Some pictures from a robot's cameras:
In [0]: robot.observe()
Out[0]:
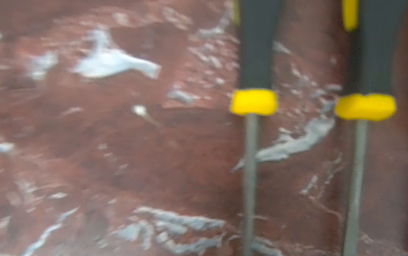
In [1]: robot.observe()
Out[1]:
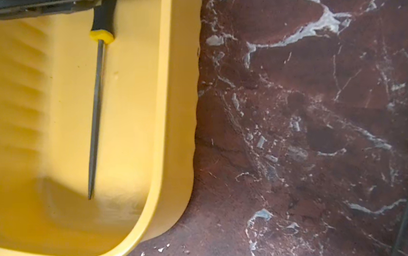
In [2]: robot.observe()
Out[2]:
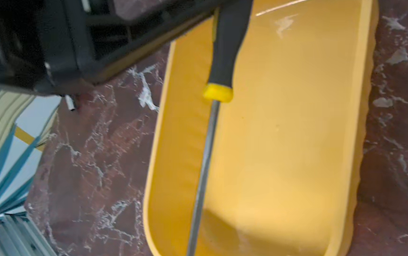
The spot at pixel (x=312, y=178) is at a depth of 24.2 cm.
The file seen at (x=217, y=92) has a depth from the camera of 14.2 cm.
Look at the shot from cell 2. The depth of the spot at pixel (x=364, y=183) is 22.1 cm.
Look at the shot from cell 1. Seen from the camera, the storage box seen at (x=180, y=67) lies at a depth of 18.1 cm.
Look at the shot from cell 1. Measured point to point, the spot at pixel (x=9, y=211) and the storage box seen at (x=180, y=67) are 16.0 cm apart.
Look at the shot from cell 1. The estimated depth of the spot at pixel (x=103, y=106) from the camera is 25.5 cm.
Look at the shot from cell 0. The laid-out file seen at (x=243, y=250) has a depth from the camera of 9.6 cm.
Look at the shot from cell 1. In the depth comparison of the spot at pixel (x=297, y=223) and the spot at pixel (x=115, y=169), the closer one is the spot at pixel (x=297, y=223).
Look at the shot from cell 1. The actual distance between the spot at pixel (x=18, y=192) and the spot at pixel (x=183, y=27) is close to 17.0 cm.
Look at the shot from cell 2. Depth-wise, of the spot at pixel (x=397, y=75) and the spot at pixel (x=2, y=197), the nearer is the spot at pixel (x=397, y=75).
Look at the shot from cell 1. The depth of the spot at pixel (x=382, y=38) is 19.0 cm.
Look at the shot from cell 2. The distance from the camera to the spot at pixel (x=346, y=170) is 16.9 cm.
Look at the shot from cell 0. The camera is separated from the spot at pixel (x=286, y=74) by 10.3 cm.
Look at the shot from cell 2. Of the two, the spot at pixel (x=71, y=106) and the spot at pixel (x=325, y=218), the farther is the spot at pixel (x=71, y=106).
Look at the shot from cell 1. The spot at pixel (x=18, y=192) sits 24.2 cm from the camera.
